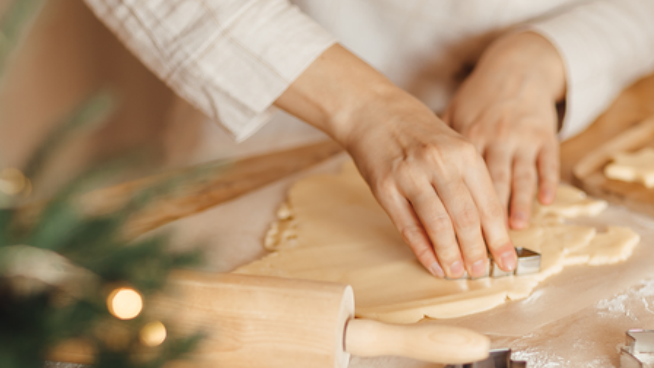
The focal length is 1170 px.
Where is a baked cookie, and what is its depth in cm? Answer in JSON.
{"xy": [651, 167], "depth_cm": 99.0}
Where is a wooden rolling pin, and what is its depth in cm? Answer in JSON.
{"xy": [285, 332], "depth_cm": 69.9}
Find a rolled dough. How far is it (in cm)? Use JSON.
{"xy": [389, 266], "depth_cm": 86.8}
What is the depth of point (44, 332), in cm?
53.6
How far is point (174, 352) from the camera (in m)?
0.549
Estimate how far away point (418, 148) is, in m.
0.825
